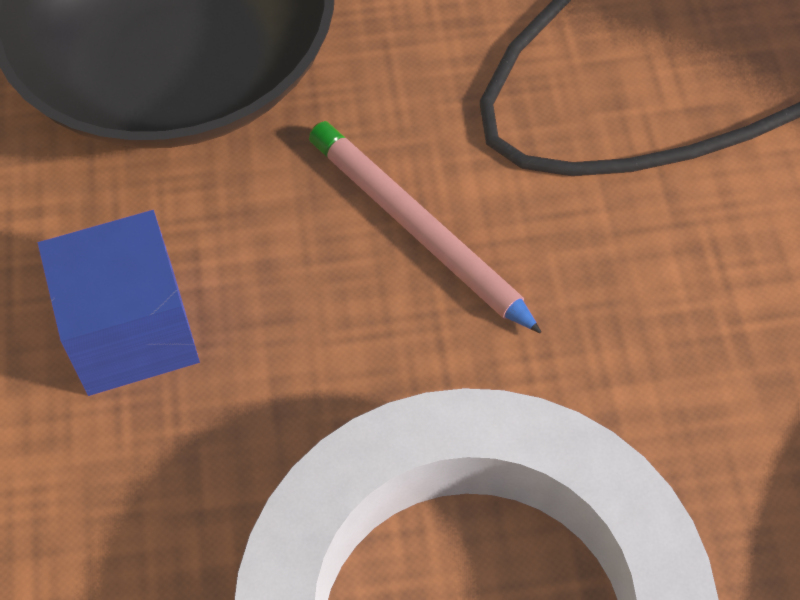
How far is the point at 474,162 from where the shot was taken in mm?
414

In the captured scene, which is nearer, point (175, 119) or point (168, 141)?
point (168, 141)

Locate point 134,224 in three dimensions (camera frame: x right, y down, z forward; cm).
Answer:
(-7.2, -2.0, 36.7)

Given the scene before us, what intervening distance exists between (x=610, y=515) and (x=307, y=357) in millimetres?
99

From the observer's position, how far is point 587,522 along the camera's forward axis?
0.341 m

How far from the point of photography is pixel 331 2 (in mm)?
410

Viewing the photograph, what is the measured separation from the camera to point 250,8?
440 millimetres

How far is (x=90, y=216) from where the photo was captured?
40.7cm

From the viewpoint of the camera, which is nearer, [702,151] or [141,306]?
[141,306]

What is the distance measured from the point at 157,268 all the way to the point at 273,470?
0.062 m

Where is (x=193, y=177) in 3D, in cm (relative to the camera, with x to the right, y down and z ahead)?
(-6.3, -3.7, 41.3)

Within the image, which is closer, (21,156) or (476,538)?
(476,538)

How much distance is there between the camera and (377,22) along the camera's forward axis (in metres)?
0.443

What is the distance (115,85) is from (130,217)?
76 millimetres

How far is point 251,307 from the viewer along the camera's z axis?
390 mm

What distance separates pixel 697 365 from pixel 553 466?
0.064 meters

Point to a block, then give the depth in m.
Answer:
(117,303), 0.355 m

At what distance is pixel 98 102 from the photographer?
0.422 meters
